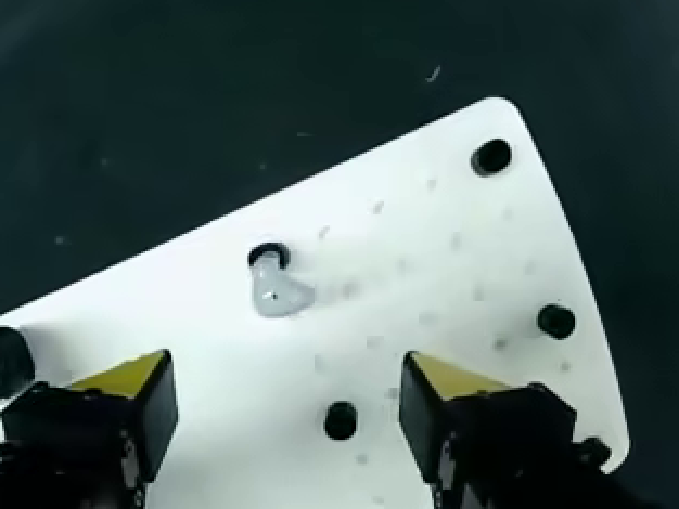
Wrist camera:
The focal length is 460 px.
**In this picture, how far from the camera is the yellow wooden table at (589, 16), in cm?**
I don't see any yellow wooden table in this image.

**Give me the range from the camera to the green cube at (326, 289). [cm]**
I can't see the green cube here.

**Point to the board, then give the depth in cm.**
(432, 230), 15.2 centimetres

